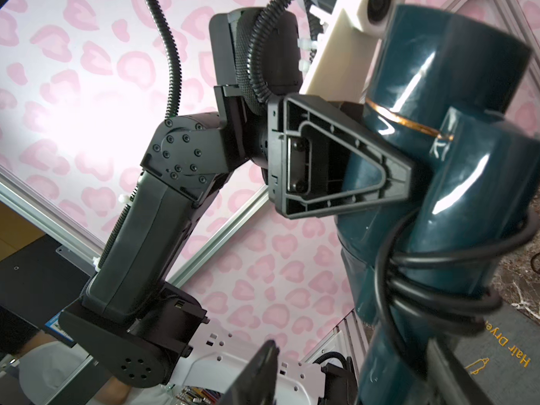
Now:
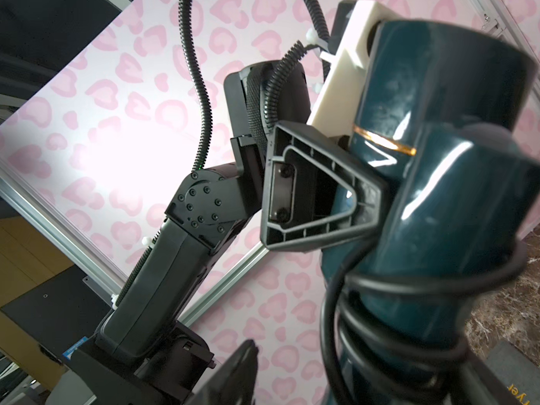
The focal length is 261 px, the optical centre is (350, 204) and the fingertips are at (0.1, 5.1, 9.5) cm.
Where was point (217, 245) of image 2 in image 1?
[200, 197]
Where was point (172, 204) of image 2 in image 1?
[147, 156]
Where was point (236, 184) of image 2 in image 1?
[218, 135]
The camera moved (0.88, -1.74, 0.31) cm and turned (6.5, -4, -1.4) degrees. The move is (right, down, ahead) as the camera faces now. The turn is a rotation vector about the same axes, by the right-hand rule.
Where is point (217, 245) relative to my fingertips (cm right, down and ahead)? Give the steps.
Match in image 1: (200, 197)
Lens distortion: small, but non-square pixels can throw off triangulation
Estimated depth ≈ 26.1 cm
Right of the camera ≈ -13.2 cm
Down from the camera ≈ 3.8 cm
From the fingertips = (right, down, depth) − fingertips = (-13.2, 3.8, 26.1) − (0.1, 5.1, 9.5) = (-13.3, -1.3, 16.6) cm
Would the fingertips close on that exact spot? no
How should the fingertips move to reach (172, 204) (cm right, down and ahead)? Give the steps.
Match in image 1: (147, 156)
Lens distortion: small, but non-square pixels can throw off triangulation
Estimated depth ≈ 25.2 cm
Right of the camera = (x − centre x) × depth / focal length = (172 − 350) × 25.2 / 261 = -17.2 cm
Down from the camera = (y − centre y) × depth / focal length = (204 − 204) × 25.2 / 261 = 0.0 cm
From the fingertips = (right, down, depth) − fingertips = (-17.2, 0.0, 25.2) − (0.1, 5.1, 9.5) = (-17.3, -5.1, 15.7) cm
Would the fingertips close on that exact spot? no
